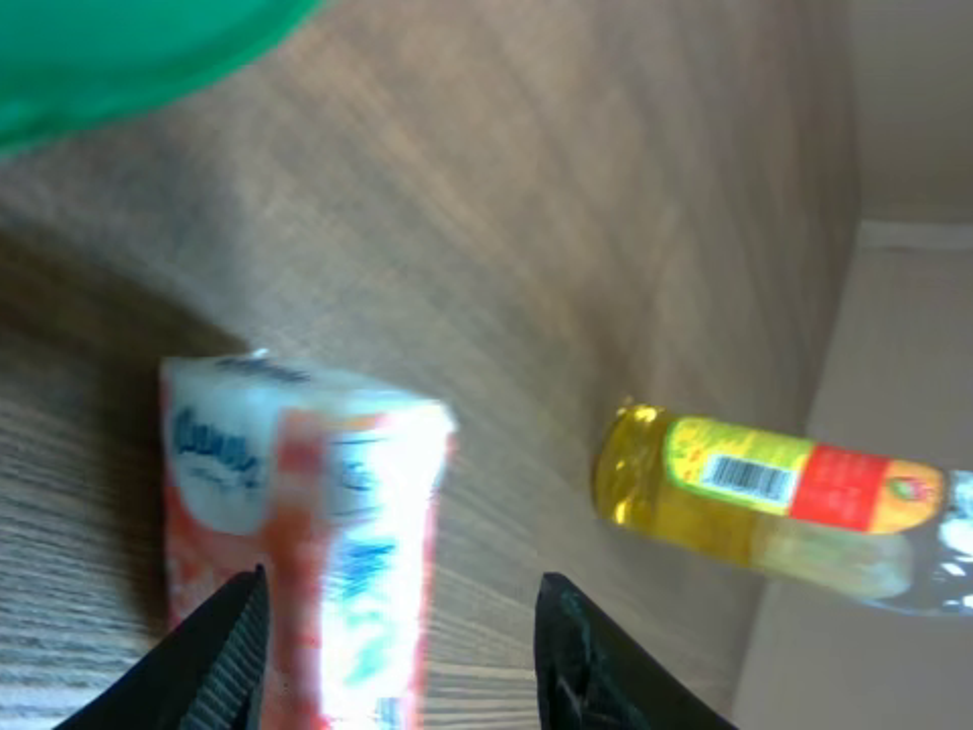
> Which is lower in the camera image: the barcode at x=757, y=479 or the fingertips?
In the camera image, the fingertips appear lower than the barcode at x=757, y=479.
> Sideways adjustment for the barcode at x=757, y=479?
Roughly 134 millimeters right.
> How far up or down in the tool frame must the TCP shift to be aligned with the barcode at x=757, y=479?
It's 72 millimeters down.
